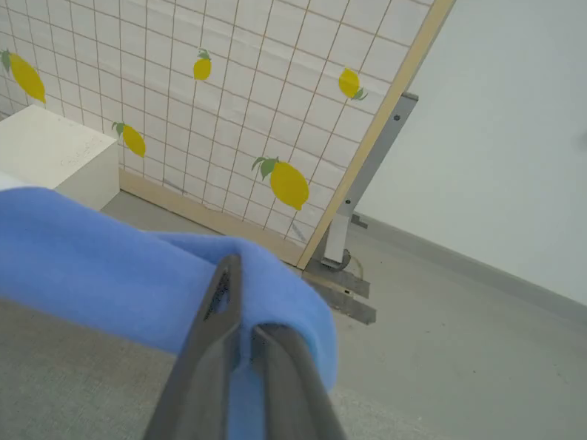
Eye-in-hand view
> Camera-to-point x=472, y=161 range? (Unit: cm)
80.4 centimetres
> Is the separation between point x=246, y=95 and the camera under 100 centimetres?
yes
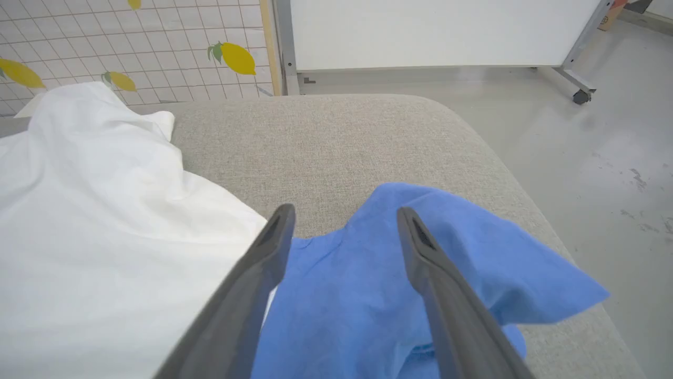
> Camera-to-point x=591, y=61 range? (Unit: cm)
123.5 centimetres
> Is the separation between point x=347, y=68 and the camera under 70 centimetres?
no
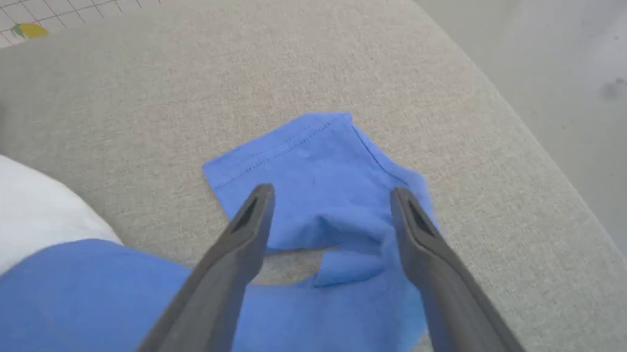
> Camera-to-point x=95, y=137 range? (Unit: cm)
22.3 centimetres
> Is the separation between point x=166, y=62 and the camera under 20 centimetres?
no
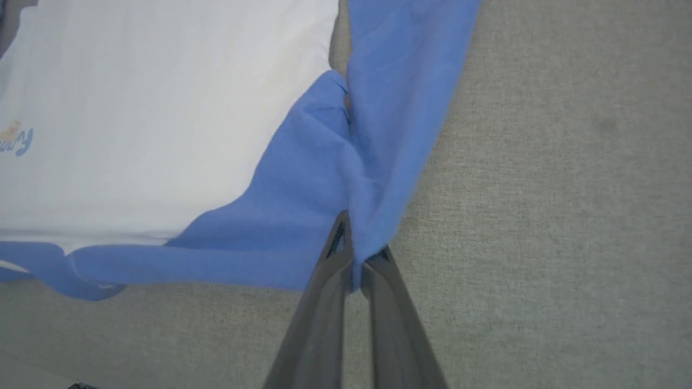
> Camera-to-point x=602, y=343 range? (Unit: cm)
13.2 centimetres
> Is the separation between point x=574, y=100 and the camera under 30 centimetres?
yes
